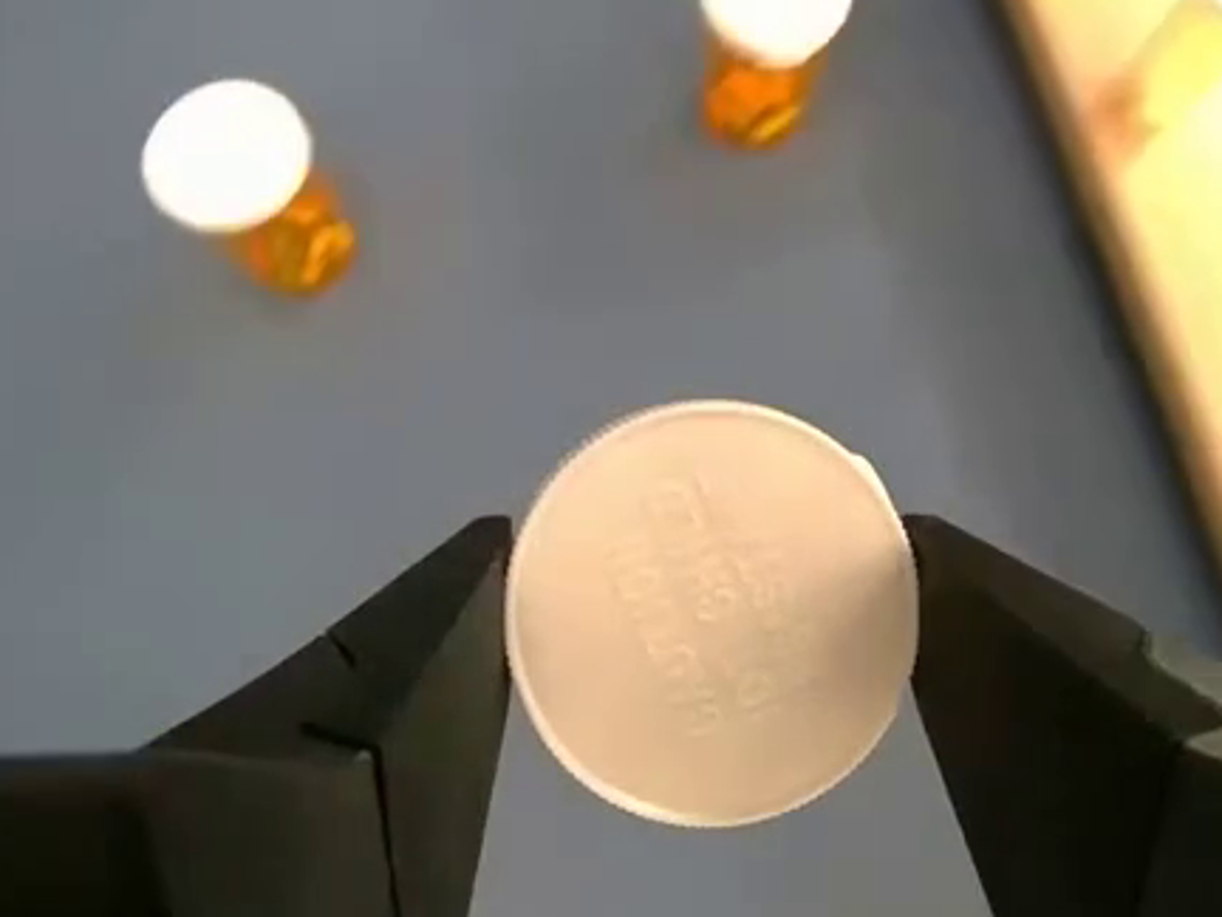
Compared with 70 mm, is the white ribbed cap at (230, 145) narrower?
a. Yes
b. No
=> a.
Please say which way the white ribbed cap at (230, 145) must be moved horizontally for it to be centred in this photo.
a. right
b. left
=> a.
